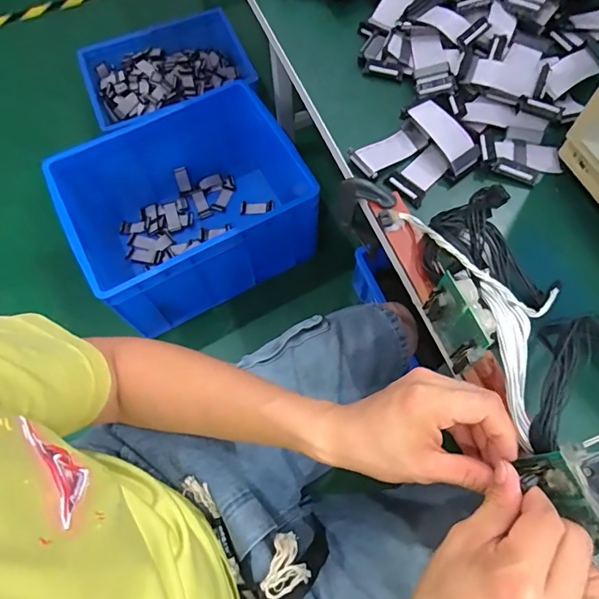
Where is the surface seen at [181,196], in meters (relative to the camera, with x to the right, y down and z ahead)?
(-0.356, -0.310, 1.380)

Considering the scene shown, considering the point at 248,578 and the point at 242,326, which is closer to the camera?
the point at 248,578

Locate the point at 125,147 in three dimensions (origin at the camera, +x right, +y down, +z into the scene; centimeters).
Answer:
(-46.1, -40.3, 121.1)

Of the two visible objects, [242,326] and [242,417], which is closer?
[242,417]

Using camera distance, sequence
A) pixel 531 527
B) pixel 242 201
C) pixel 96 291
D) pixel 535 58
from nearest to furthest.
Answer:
pixel 531 527 → pixel 535 58 → pixel 96 291 → pixel 242 201

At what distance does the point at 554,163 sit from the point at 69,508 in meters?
0.515

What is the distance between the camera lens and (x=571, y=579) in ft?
0.817

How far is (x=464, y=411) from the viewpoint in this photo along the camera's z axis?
0.995 feet

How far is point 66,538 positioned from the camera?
256mm

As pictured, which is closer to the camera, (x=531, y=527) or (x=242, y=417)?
(x=531, y=527)

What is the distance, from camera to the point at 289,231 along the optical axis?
1.115m

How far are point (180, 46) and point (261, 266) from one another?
3.090 feet

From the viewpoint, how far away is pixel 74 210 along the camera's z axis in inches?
48.80

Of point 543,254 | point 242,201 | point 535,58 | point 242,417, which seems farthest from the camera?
point 242,201

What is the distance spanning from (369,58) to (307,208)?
542 millimetres

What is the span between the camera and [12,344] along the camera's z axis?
335 millimetres

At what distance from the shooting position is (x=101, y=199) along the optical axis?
1270mm

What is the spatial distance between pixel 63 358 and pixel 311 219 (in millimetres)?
815

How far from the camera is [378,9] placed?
1.769ft

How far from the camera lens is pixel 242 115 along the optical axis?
1.224m

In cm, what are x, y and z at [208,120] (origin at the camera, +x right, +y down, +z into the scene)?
(-24.3, -47.9, 122.2)

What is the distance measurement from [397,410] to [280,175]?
1.184 meters

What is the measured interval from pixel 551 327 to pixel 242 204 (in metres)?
1.102
